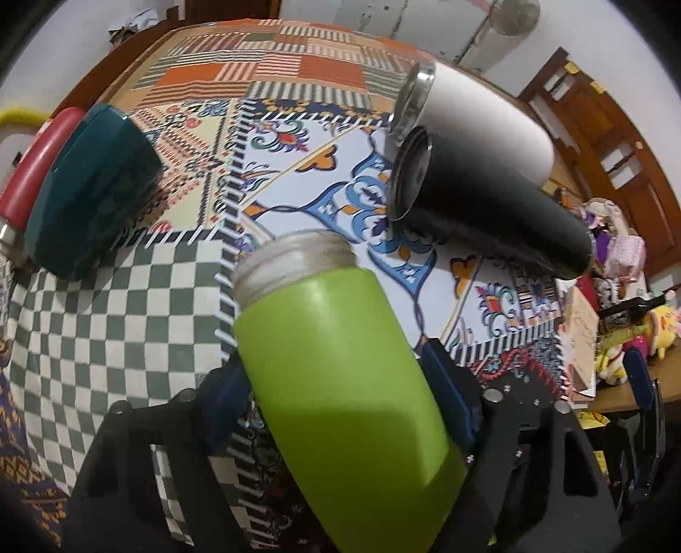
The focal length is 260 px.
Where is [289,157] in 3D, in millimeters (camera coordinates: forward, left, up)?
(167, 36, 81)

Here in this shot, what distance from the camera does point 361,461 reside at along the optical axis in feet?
0.20

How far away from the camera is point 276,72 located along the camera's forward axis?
49.0 cm

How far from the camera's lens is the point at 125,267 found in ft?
0.37

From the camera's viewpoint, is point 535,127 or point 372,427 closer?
point 372,427

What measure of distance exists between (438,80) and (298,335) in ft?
0.56

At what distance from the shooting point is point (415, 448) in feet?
0.21

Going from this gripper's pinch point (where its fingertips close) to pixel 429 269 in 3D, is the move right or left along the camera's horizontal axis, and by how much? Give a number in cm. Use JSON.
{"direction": "right", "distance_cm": 5.6}

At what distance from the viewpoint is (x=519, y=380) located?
14.6 centimetres

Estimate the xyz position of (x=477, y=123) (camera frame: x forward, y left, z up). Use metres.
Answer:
(0.136, -0.091, 0.101)

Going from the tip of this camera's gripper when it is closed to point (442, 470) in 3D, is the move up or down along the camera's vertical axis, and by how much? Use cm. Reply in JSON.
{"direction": "down", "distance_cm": 2.9}

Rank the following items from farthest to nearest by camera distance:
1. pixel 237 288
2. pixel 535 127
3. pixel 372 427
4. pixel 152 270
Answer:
1. pixel 535 127
2. pixel 152 270
3. pixel 237 288
4. pixel 372 427

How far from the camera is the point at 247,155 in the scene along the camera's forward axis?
0.16 meters

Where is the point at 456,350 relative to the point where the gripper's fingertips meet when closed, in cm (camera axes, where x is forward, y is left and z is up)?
(1.0, -6.9, -1.0)

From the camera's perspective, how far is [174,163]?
5.75 inches

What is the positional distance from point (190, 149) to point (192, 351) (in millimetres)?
142

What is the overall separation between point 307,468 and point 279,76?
69.5 centimetres

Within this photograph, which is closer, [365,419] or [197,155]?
[365,419]

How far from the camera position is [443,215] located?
128mm

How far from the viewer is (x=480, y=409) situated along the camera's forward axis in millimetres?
65

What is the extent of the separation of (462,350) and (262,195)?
154 millimetres

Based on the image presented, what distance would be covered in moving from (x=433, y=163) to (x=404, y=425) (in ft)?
0.36

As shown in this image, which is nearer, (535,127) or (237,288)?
(237,288)

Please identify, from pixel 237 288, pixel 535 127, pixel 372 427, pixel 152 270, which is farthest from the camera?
pixel 535 127

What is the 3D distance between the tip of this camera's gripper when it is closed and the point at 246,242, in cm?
7.4

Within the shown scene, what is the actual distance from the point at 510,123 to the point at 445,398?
18.3 centimetres

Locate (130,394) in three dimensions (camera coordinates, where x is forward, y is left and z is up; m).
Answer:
(0.090, 0.107, -0.061)
